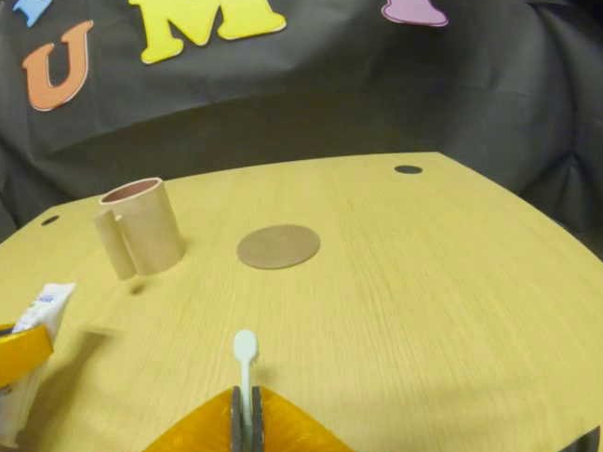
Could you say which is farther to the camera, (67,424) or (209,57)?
(209,57)

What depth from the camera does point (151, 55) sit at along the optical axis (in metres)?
0.554

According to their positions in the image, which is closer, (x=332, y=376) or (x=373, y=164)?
(x=332, y=376)

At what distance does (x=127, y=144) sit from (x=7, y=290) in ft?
1.684

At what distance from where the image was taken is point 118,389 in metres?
0.147

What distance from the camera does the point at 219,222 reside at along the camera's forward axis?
39.6 cm

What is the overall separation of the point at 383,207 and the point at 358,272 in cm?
15.8

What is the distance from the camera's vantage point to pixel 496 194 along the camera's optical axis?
40.4 cm

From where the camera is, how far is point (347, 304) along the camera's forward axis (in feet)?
0.728

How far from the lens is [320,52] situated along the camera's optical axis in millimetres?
549

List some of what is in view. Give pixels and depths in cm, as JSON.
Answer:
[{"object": "pale toothbrush", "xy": [244, 356], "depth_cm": 13.8}, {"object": "cup", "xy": [140, 225], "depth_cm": 26.3}]

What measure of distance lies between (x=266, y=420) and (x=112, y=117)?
820 mm

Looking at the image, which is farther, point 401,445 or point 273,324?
point 273,324

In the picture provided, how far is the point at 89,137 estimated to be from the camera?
25.07 inches

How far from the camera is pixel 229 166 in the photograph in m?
0.689

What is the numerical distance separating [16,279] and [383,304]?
0.537m

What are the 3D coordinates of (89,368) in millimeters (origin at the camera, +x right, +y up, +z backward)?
(-162, -124, -162)

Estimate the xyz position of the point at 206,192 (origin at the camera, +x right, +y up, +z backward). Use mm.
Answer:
(-178, 76, -542)
